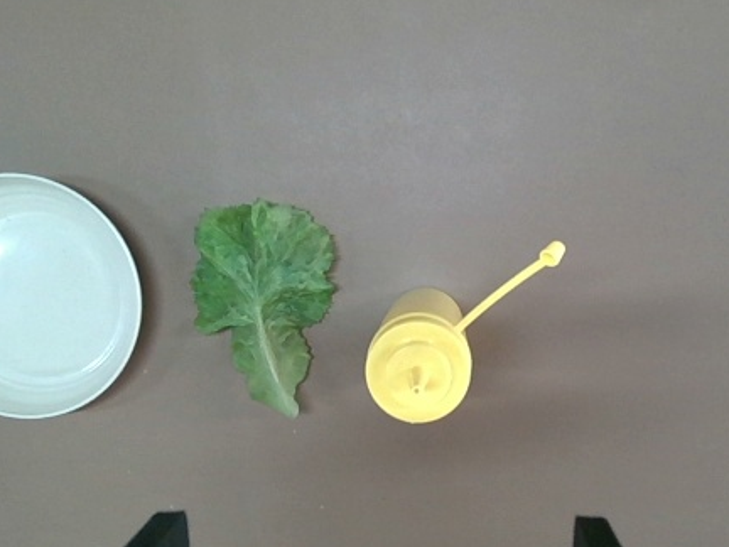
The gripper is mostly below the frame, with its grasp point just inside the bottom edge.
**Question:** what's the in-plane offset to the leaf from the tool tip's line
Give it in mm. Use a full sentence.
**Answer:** Getting the TCP in line with the leaf takes 119 millimeters left and 24 millimeters up.

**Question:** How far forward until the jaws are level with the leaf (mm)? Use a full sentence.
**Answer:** Along where the gripper points, the separation between its tips and the leaf is 365 millimeters.

